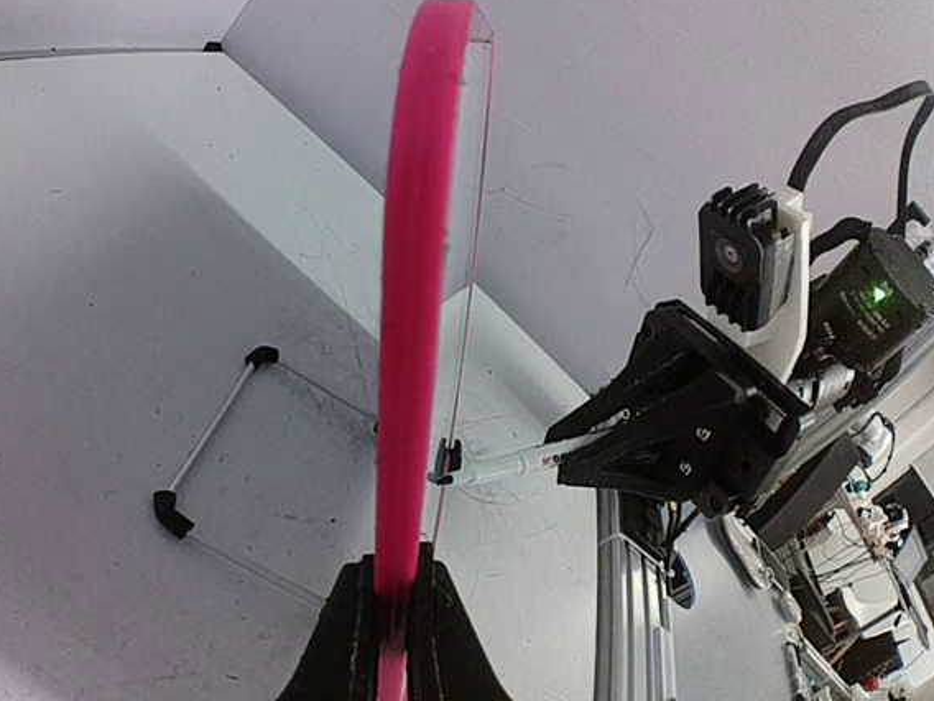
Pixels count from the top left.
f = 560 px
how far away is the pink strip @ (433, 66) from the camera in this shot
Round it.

about 5 cm

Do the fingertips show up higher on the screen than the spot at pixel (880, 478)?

no

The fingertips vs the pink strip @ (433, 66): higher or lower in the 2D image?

lower

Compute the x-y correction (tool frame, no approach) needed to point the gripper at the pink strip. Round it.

0 cm right / 8 cm up

